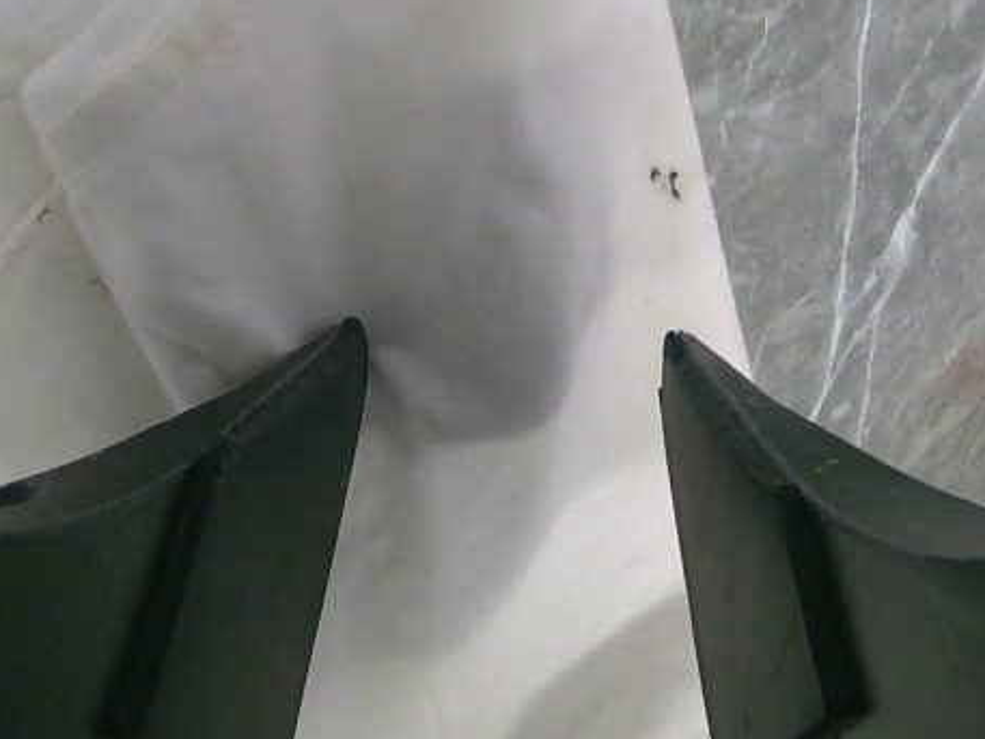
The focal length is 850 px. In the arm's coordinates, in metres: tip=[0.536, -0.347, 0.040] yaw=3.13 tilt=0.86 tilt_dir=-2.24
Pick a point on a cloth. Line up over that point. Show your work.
Cloth: at (361, 78)
Going straight down, the gripper lands at: (471, 326)
Error right in the image ≈ -0.020 m
Error up in the image ≈ 0.047 m
Image right, in the arm's axes = (cos(yaw), sin(yaw)) = (cos(3.13), sin(3.13)) = (-1.000, 0.012)
Image up, in the arm's axes = (-sin(yaw), cos(yaw)) = (-0.012, -1.000)
Move = error right × image right + error up × image up = -0.020 × (-1.000, 0.012) + 0.047 × (-0.012, -1.000) = (0.019, -0.047) m
Goal = tip + move = (0.536, -0.347) + (0.019, -0.047) = (0.555, -0.394) m
Distance to move = √(0.019² + (-0.047)²) = 0.051 m
Lined up before moving (within 0.02 m)? 0.051 ≥ 0.02, so no
